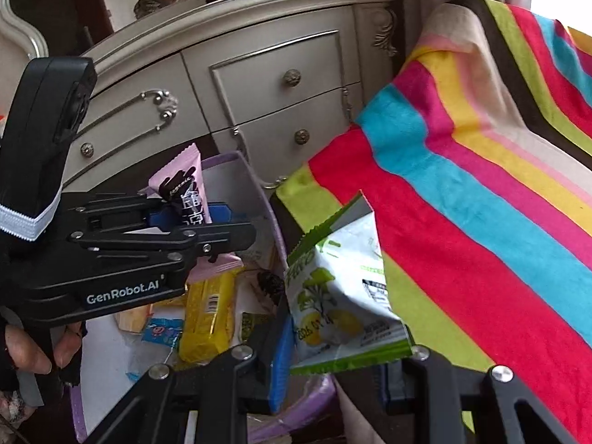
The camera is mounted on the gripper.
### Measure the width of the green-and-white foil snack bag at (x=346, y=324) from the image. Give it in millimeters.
37 millimeters

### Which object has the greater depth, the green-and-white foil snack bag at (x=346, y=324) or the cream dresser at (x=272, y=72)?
the cream dresser

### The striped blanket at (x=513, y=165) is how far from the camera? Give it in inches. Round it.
10 inches

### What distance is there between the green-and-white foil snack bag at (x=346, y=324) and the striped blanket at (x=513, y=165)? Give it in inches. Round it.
11 inches

